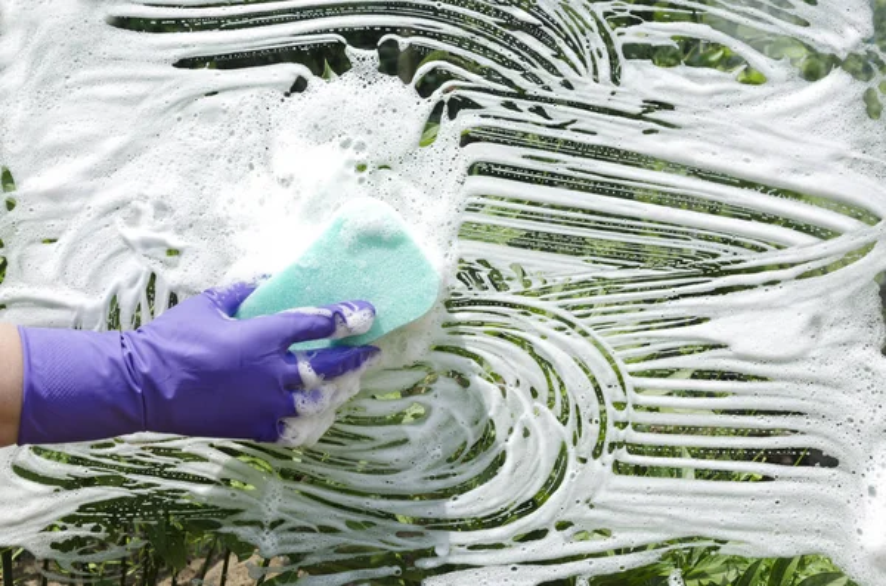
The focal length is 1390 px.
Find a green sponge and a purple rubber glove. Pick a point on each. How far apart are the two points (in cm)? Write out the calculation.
Green sponge: pixel (355, 273), depth ≈ 105.4 cm
Purple rubber glove: pixel (183, 371), depth ≈ 102.7 cm
Difference in the image plane ≈ 14.5 cm
Depth difference = 105.4 − 102.7 = 2.7 cm
Straight-line distance = √(difference in the image plane² + depth difference²) = √(14.5² + 2.7²) = 14.7 cm
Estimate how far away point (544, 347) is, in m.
1.10
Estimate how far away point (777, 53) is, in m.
1.11
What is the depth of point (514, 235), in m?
1.11
